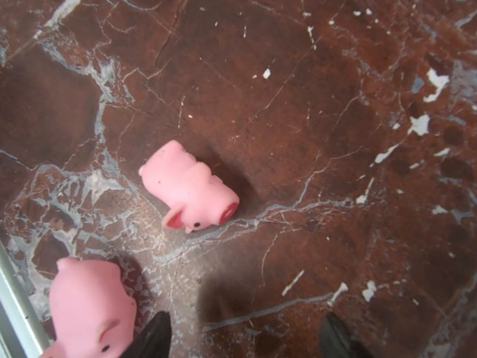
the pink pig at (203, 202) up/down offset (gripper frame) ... 3.7 centimeters up
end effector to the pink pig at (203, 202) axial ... 2.5 centimeters
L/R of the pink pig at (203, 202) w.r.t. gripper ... left
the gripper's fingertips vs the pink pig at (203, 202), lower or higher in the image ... lower
